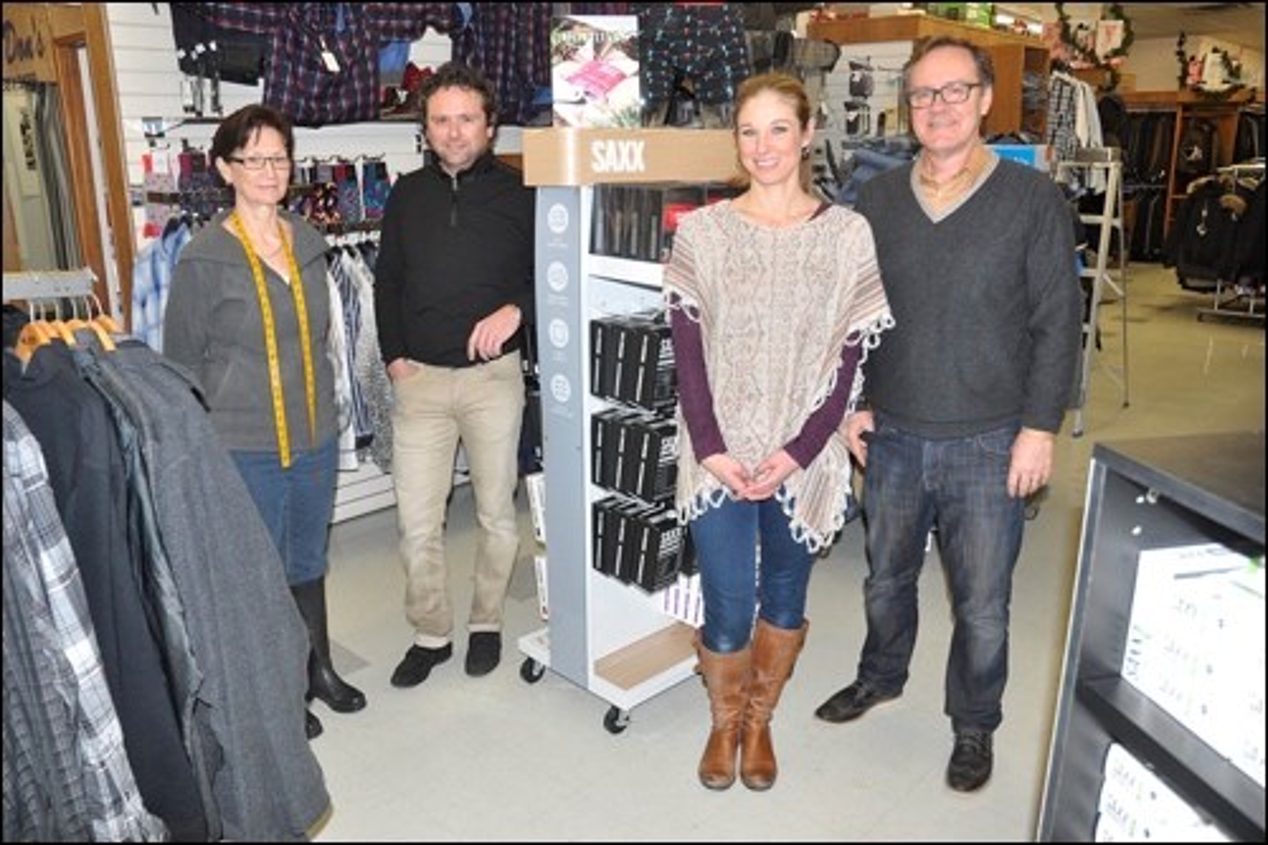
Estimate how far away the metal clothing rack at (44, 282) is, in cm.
214.5
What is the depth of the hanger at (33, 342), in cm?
195.4
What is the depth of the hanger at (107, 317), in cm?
206.7
